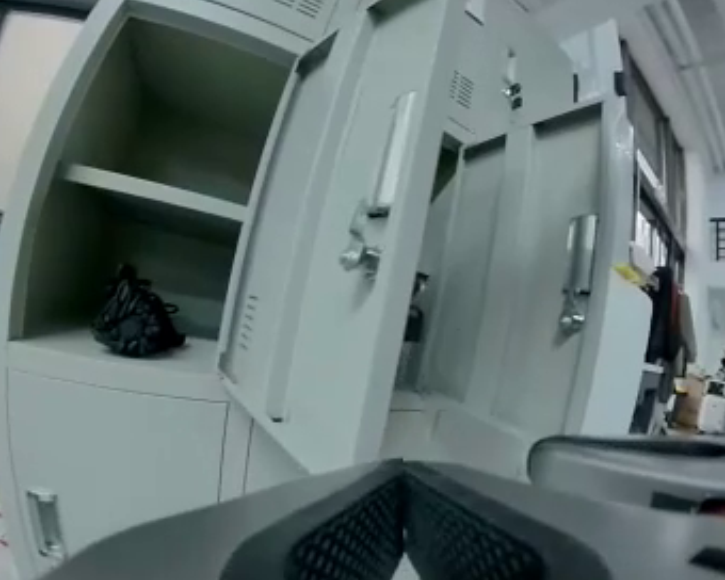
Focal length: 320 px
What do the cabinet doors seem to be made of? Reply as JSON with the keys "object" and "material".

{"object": "cabinet doors", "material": "painted metal"}

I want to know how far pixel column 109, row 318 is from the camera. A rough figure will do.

Approx. 33 cm

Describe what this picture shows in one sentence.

A gripper faces a bank of light grey lockers with two doors standing open, and a crumpled black item sits in the left compartment below a shelf.

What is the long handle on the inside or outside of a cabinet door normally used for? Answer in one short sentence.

It is used to pull the door open or push it shut.

